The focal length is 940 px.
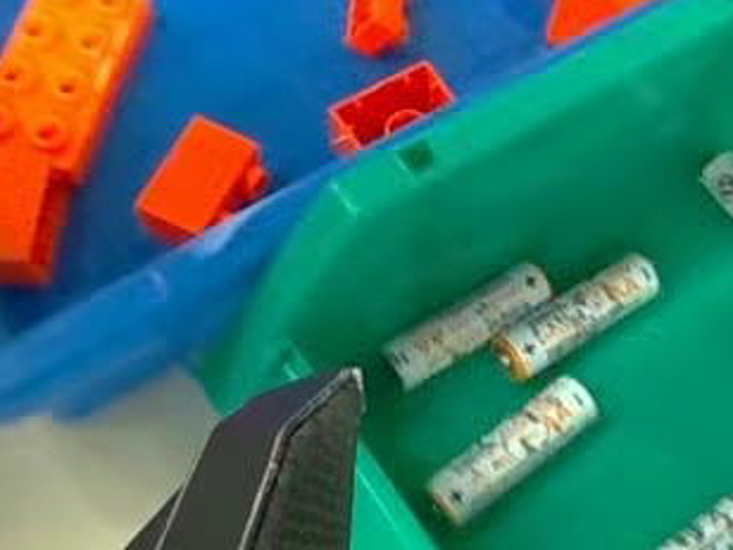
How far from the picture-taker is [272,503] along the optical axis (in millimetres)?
71

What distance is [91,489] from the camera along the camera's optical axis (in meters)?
0.223

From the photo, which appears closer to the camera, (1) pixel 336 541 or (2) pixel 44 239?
(1) pixel 336 541

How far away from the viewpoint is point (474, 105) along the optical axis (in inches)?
8.08

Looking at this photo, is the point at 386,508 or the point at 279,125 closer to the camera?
the point at 386,508

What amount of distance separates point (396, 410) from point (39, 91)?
0.132 metres

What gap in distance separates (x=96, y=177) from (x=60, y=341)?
89mm

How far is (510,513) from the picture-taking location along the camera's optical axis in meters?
0.237

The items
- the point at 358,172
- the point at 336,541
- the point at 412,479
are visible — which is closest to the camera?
the point at 336,541

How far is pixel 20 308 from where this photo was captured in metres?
0.250

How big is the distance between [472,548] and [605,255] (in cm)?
9.8

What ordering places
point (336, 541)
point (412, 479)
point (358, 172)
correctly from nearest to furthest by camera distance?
point (336, 541), point (358, 172), point (412, 479)

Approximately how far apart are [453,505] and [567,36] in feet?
0.496

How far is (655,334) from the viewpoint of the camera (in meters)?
0.263

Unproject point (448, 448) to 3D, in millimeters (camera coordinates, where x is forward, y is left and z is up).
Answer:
(243, -22, -46)

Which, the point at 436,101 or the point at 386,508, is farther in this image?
the point at 436,101

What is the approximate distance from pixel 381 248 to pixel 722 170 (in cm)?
12.8

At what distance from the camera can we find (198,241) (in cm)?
20.2

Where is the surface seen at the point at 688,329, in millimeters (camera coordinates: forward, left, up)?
(264, -93, -16)

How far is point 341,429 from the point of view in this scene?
0.091 meters

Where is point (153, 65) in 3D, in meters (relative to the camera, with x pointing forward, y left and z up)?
(0.291, 0.062, 0.062)

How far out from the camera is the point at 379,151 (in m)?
0.207

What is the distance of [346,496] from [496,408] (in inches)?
6.45
